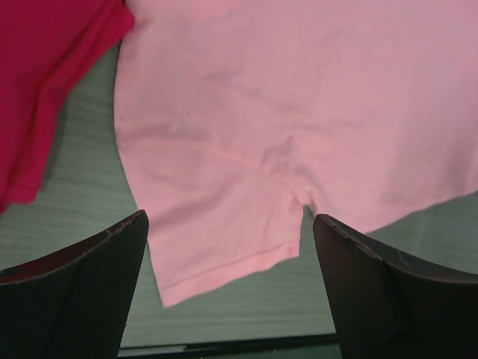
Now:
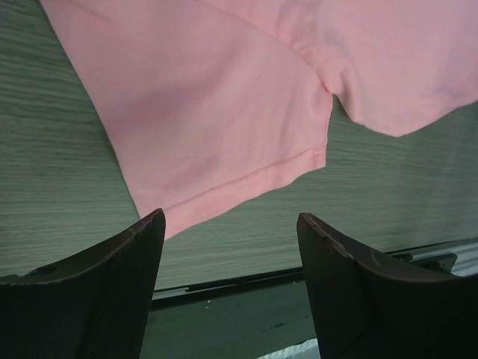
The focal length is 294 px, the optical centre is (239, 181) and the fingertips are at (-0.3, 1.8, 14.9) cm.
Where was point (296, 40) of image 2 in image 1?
[275, 173]
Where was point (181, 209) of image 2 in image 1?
[187, 282]
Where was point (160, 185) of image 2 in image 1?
[174, 265]
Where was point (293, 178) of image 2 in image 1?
[273, 263]
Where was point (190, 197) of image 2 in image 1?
[194, 274]
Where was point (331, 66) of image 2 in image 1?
[301, 188]
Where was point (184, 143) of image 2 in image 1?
[193, 238]
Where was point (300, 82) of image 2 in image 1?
[278, 198]
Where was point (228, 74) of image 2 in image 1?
[227, 194]
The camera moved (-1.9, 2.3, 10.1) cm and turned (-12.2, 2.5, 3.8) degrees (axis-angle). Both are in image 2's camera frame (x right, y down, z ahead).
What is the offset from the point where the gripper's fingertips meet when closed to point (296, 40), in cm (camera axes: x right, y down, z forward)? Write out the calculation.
In image 1: (275, 173)
Lens distortion: small
Without the rotation = (275, 173) rotated by (12.2, -2.5, -3.8) degrees = (260, 107)
Shift in y = 107 − 40 = 67 px
Pixels from centre = 107 − 181 = -74 px
Depth = (focal length × move down − pixels from centre × move ahead) / shift = (294 × 2.3 − (-74) × 10.1) / 67 = (676.2 − (-747.4)) / 67 = 1423.6 / 67 = 21.2 cm
Right of the camera = (x − centre x) × depth / focal length = (296 − 239) × 21.2 / 294 = 4.1 cm
Down from the camera = (y − centre y) × depth / focal length = (40 − 181) × 21.2 / 294 = -10.2 cm
From the fingertips = (right, down, depth) − fingertips = (4.1, -10.2, 21.2) − (-0.3, 1.8, 14.9) = (4.4, -12.0, 6.3) cm
Between the fingers? no
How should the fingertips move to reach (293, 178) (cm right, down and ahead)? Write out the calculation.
In image 1: (273, 263)
Lens distortion: small
Without the rotation = (273, 263) rotated by (12.2, -2.5, -3.8) degrees = (262, 196)
Shift in x = 262 − 293 = -31 px
Pixels from centre = 262 − 239 = 23 px
Depth = (focal length × move right − pixels from centre × move ahead) / shift = (294 × (-1.9) − 23 × 10.1) / (-31) = (-558.6 − 232.3) / (-31) = -790.9 / (-31) = 25.5 cm
Right of the camera = (x − centre x) × depth / focal length = (293 − 239) × 25.5 / 294 = 4.7 cm
Down from the camera = (y − centre y) × depth / focal length = (178 − 181) × 25.5 / 294 = -0.3 cm
From the fingertips = (right, down, depth) − fingertips = (4.7, -0.3, 25.5) − (-0.3, 1.8, 14.9) = (5.0, -2.1, 10.6) cm
Between the fingers? no
